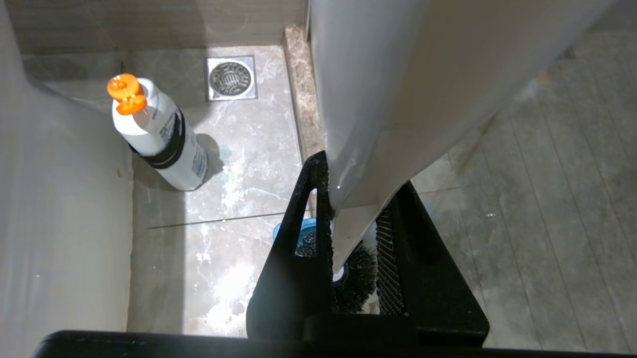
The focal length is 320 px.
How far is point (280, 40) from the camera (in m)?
0.677
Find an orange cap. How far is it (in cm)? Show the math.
Pixel: (125, 90)
Opposite edges: (115, 99), (141, 86)
Size in pixels = sqrt((141 - 115)^2 + (99 - 86)^2) = 29 px
Physical size: about 2.9 cm
Distance = focal length * physical size / size in pixels = 320 * 2.9 / 29 = 32.0 cm
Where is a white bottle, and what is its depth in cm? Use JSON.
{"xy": [151, 125], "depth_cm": 36.9}
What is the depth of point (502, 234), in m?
0.607
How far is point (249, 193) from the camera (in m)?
0.589
